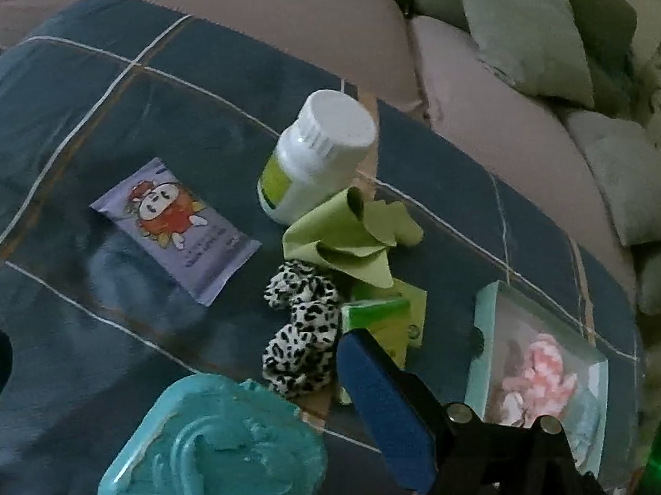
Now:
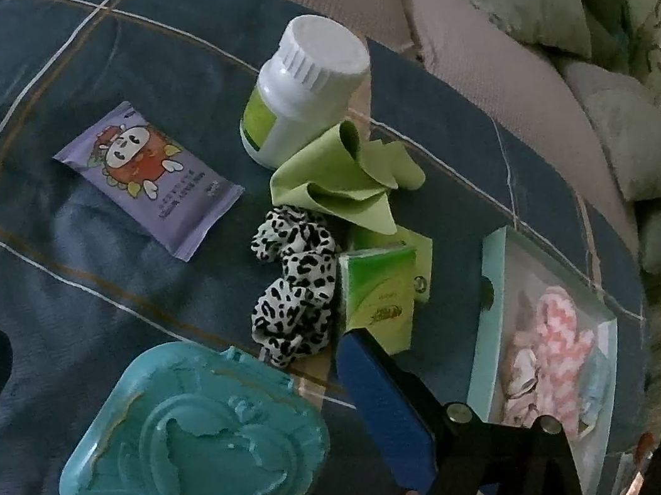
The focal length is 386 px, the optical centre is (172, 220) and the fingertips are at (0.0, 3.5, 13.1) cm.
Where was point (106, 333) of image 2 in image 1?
[134, 365]
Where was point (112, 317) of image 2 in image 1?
[140, 351]
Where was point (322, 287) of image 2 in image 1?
[325, 333]
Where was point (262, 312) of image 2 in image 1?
[272, 352]
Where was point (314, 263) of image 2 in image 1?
[319, 311]
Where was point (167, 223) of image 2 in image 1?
[191, 272]
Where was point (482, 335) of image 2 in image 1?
[472, 380]
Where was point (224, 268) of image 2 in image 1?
[240, 313]
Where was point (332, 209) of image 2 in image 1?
[336, 264]
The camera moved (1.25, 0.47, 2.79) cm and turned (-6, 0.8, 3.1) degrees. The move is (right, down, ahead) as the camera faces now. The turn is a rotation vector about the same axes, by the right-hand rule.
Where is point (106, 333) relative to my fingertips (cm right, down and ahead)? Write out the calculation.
Same point in image 1: (134, 365)
Lens distortion: small
Corrected for the turn = (134, 365) rotated by (6, -0.8, -3.1) degrees = (136, 323)
Disparity in x = 136 - 106 = 30 px
Pixels from centre = 136 - 172 = -36 px
Depth = (focal length * move right - pixels from centre * move ahead) / disparity = (386 * 1.25 - (-36) * 2.79) / 30 = (482.5 - (-100.44)) / 30 = 582.94 / 30 = 19.4 cm
Right of the camera: about -3.4 cm
Down from the camera: about 5.9 cm
Offset = (right, down, depth) - fingertips = (-3.4, 5.9, 19.4) - (0.0, 3.5, 13.1) = (-3.4, 2.4, 6.3) cm
Would the fingertips close on that exact spot? no
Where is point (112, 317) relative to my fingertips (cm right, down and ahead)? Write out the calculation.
Same point in image 1: (140, 351)
Lens distortion: small
Corrected for the turn = (140, 351) rotated by (6, -0.8, -3.1) degrees = (141, 309)
Disparity in x = 141 - 112 = 29 px
Pixels from centre = 141 - 172 = -31 px
Depth = (focal length * move right - pixels from centre * move ahead) / disparity = (386 * 1.25 - (-31) * 2.79) / 29 = (482.5 - (-86.49)) / 29 = 568.99 / 29 = 19.6 cm
Right of the camera: about -3.1 cm
Down from the camera: about 5.1 cm
Offset = (right, down, depth) - fingertips = (-3.1, 5.1, 19.6) - (0.0, 3.5, 13.1) = (-3.1, 1.6, 6.5) cm
Would the fingertips close on that exact spot? no
